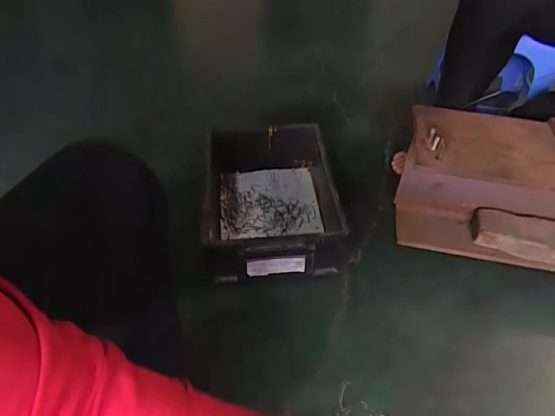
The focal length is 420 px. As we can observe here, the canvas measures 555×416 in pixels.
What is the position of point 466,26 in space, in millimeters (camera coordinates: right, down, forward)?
(341, -327, 762)

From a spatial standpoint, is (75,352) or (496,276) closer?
(75,352)

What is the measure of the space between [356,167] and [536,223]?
418 mm

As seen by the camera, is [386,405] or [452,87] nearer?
[386,405]

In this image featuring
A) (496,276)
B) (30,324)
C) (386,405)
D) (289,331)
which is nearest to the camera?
(30,324)

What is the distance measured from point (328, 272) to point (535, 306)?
0.373m

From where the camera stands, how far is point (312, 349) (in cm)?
68.9

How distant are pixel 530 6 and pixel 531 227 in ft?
1.337

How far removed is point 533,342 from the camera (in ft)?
2.324

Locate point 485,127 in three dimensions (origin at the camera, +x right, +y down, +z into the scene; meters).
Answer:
(0.403, -0.157, 0.819)

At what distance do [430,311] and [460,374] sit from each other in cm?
11.0

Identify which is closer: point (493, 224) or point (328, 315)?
point (328, 315)

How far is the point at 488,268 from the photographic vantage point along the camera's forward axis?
2.690ft

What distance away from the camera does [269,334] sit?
0.705m

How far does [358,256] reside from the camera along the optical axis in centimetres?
82.1

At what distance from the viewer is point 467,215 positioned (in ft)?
2.893

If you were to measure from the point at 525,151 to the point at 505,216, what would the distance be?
5.44 inches

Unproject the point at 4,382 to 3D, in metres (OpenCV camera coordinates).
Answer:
(-0.131, 0.084, 0.200)

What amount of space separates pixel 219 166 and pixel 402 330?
52.8cm

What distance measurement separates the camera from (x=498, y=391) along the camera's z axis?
0.650 metres

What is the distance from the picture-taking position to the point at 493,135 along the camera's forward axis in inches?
31.51

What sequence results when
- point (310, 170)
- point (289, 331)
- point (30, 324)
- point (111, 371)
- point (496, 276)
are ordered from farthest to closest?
point (310, 170) → point (496, 276) → point (289, 331) → point (111, 371) → point (30, 324)

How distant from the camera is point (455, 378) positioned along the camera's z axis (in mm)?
660
